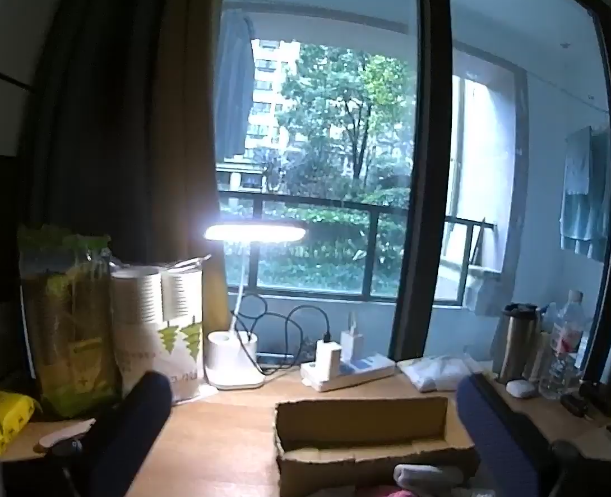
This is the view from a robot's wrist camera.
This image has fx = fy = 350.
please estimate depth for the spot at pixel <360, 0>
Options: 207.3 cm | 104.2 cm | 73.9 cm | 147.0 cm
73.9 cm
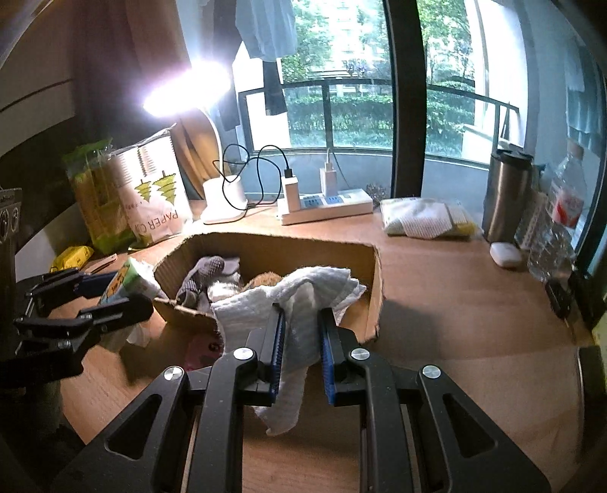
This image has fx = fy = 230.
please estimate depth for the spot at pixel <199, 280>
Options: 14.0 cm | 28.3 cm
28.3 cm
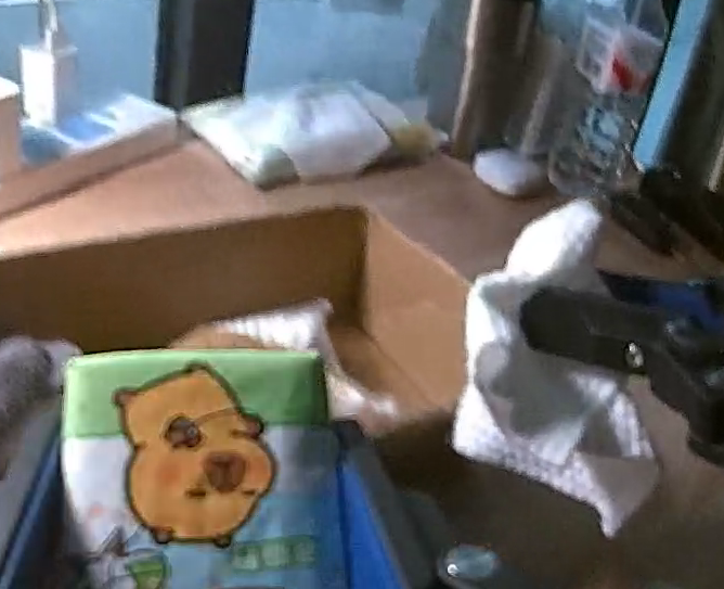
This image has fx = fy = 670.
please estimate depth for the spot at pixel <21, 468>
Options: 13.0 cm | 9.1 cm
9.1 cm
